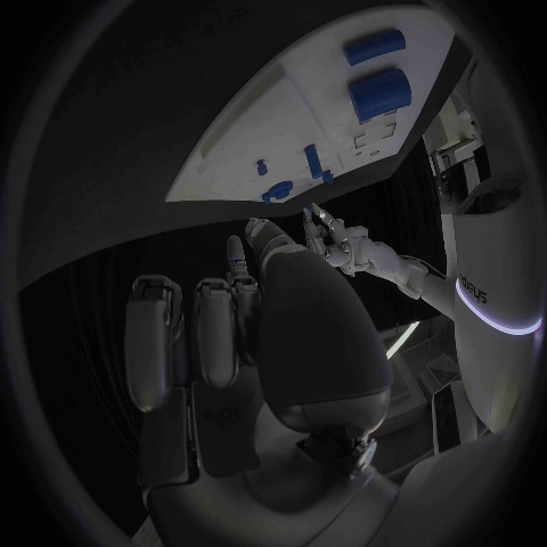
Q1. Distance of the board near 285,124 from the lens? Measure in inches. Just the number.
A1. 5.1

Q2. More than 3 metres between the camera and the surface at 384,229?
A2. no

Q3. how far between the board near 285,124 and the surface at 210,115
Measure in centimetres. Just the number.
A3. 7.5

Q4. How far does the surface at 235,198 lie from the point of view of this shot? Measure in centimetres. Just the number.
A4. 31.8

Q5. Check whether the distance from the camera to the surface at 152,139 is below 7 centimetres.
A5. no

